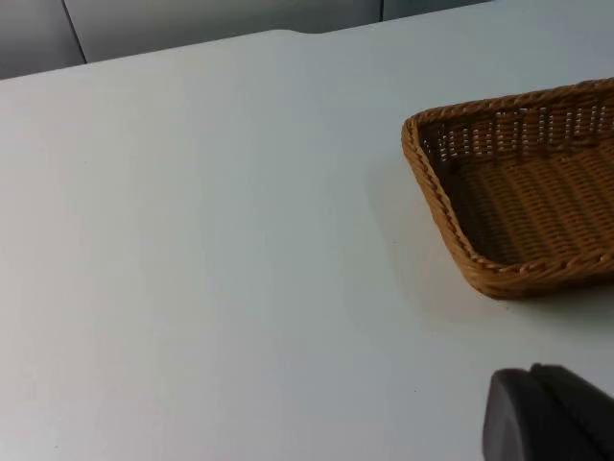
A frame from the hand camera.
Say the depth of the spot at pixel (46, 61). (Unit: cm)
Depth: 78.2 cm.

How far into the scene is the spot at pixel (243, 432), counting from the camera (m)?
0.405 m.

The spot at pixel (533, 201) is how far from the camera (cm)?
Looks like 52.9 cm.

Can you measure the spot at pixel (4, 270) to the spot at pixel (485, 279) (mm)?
Approximately 404 mm.

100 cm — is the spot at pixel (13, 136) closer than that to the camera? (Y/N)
Y.

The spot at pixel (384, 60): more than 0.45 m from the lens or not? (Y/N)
Y.

